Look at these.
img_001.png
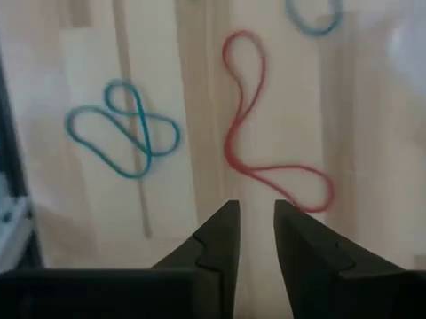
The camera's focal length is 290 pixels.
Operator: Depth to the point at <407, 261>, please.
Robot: 0.181 metres
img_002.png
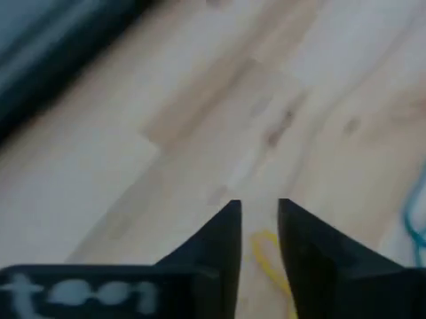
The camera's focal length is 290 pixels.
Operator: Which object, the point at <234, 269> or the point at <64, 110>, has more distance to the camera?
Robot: the point at <64, 110>
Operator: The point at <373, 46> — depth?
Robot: 0.189 metres
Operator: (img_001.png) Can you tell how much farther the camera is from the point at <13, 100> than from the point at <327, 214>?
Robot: 0.043 metres
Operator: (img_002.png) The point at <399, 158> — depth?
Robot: 0.157 metres
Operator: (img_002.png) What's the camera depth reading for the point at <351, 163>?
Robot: 0.161 metres
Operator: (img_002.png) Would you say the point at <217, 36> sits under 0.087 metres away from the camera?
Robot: no
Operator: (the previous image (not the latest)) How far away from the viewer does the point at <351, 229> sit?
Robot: 0.186 metres
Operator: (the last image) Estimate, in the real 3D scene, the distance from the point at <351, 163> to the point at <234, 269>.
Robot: 0.123 metres
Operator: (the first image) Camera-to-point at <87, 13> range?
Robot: 0.204 metres
